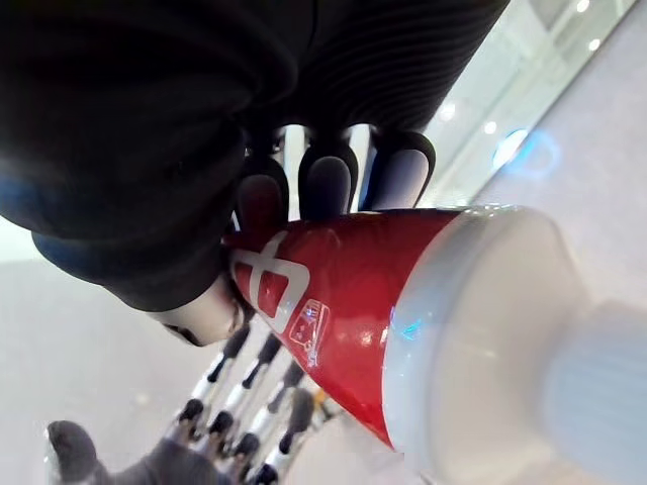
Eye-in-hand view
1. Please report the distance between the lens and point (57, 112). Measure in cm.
The camera sees point (57, 112) at a depth of 3 cm.
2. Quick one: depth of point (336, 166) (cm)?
Point (336, 166) appears at a camera distance of 9 cm.
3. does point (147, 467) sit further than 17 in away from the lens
No
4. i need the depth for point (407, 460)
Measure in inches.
The range from the camera to point (407, 460) is 2 in.
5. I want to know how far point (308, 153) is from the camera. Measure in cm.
From the lens, point (308, 153) is about 9 cm away.
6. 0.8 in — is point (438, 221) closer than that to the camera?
No
